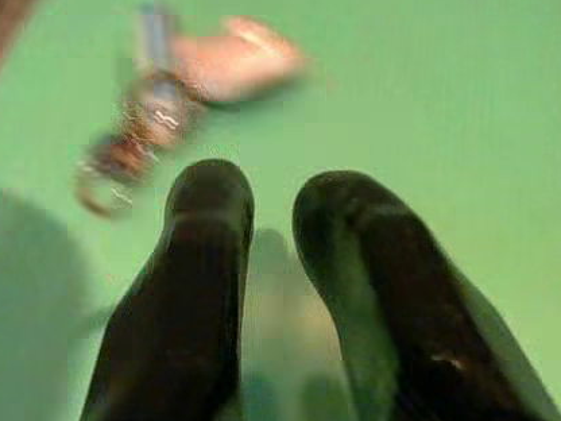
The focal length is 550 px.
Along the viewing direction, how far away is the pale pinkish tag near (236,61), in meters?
Maybe 0.180 meters.
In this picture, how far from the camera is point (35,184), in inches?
Point (35,184) sits about 7.8 inches away.
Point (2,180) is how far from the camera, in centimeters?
20.1 centimeters, roughly.
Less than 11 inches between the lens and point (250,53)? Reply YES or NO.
YES
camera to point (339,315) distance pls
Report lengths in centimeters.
It's roughly 8.9 centimeters from the lens.
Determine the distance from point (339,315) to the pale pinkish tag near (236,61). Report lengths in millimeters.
Around 115 millimeters.
